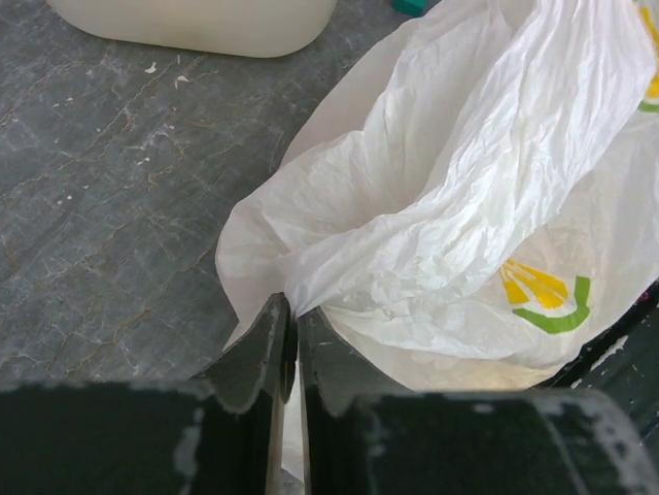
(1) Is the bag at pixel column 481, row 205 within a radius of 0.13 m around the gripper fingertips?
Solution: yes
